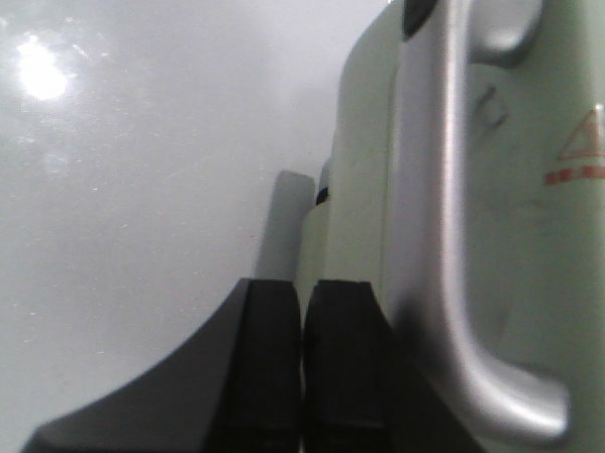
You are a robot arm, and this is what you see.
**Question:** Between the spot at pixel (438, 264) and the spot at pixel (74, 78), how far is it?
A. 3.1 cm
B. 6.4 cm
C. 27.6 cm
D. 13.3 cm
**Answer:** C

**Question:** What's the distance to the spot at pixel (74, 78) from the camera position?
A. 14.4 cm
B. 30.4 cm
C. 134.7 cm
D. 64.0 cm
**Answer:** B

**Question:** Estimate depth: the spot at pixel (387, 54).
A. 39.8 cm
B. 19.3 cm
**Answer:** B

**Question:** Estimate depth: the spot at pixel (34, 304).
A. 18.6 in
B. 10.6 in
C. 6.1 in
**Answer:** B

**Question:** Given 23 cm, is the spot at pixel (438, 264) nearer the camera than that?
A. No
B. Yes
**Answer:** B

